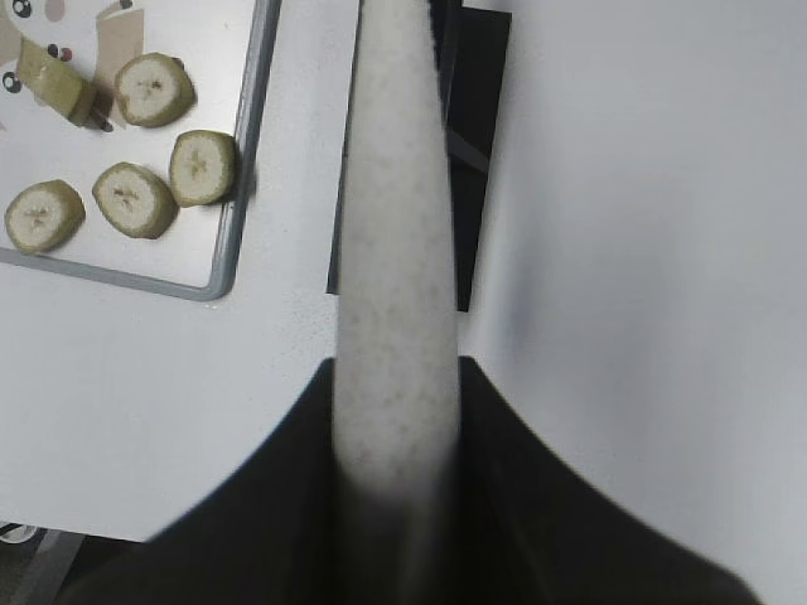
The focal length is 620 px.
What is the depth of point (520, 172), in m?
0.332
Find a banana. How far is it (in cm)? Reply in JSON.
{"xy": [43, 217], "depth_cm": 32.1}
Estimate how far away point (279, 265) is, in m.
0.341
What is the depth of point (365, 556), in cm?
8.7
